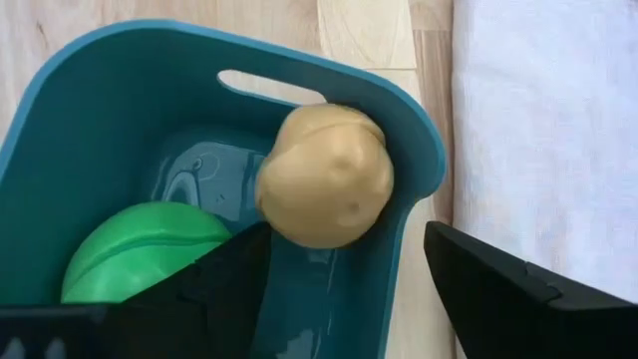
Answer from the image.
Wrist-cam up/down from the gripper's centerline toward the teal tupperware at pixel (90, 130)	up
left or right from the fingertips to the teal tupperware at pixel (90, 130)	left
